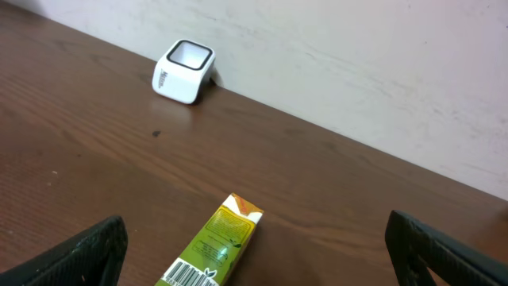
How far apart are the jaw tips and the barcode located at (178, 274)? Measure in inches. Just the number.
4.6

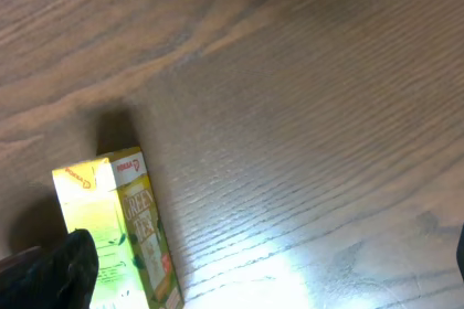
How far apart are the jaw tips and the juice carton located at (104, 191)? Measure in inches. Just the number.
6.4

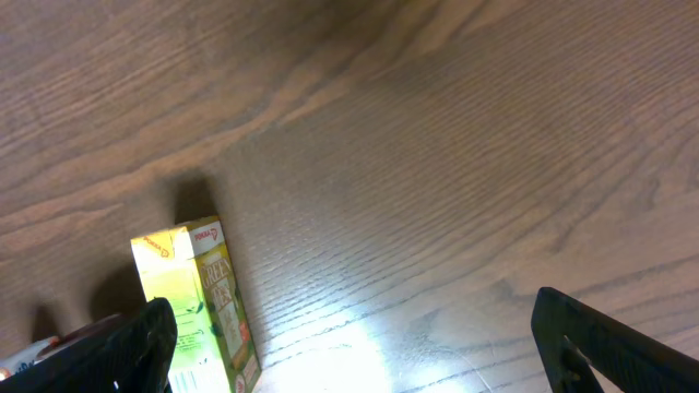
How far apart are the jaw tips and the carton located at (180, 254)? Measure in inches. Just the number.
6.4

